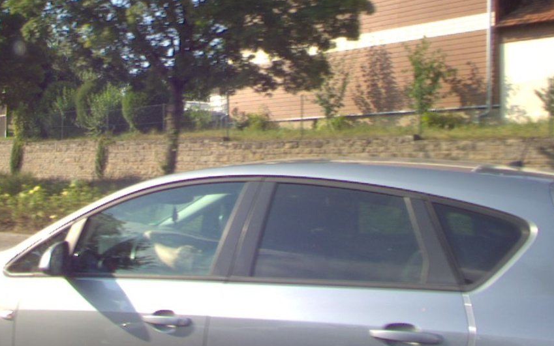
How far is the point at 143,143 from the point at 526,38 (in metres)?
12.7

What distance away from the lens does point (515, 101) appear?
19185 mm

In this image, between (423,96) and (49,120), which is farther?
(49,120)

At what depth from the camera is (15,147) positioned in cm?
2874

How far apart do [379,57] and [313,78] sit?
1111 centimetres

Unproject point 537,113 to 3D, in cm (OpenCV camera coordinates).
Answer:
(689, -158, 1888)

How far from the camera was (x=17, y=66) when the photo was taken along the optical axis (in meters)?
16.3

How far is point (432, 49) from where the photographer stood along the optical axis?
2055cm

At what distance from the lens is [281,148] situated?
19507mm

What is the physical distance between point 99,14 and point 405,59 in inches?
460

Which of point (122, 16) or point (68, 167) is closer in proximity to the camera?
point (122, 16)

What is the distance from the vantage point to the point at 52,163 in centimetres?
2703

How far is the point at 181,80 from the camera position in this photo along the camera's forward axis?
12.1 m

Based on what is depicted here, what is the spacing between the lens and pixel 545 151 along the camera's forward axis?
15.3 meters

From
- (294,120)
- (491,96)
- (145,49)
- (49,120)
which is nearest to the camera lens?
(145,49)

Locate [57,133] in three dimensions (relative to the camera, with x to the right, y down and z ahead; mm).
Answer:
(-10262, -1782, 28708)

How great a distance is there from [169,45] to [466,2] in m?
10.9

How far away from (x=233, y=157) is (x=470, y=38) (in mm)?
7744

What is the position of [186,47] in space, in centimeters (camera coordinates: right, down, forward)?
(-176, -232, 1216)

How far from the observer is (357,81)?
72.5 feet

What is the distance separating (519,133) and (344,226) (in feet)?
50.6

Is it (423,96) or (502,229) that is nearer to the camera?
(502,229)

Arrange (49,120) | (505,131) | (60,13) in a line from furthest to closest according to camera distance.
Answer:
(49,120)
(505,131)
(60,13)
